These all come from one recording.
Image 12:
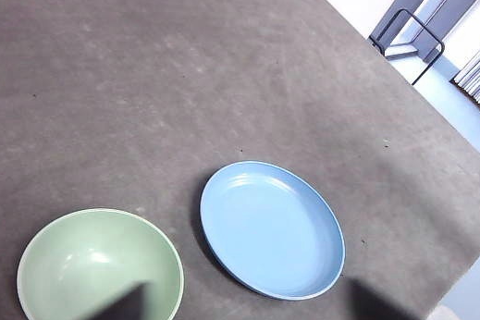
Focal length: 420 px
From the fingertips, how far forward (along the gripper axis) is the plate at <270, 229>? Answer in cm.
Approximately 38.0 centimeters
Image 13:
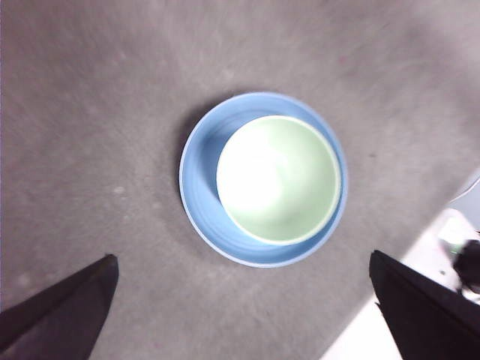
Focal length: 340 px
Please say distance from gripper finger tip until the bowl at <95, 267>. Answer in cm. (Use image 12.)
Approximately 33.1 centimeters
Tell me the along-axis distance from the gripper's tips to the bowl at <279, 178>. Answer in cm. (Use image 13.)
Approximately 28.2 centimeters
